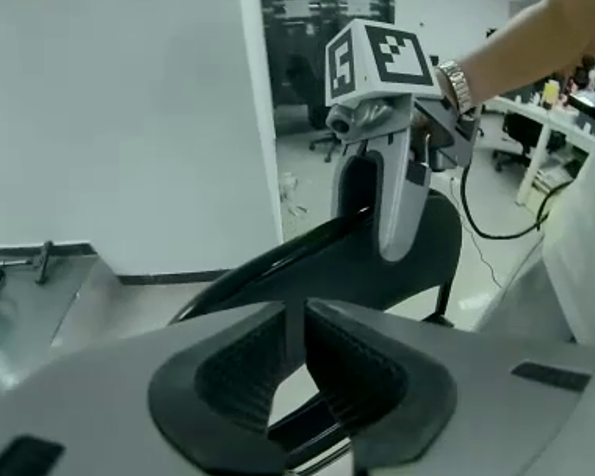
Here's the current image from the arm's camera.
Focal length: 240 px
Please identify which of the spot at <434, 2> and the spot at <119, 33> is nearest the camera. The spot at <119, 33>
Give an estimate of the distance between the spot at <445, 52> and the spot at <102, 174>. 430 cm
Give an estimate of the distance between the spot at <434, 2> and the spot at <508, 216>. 321 cm
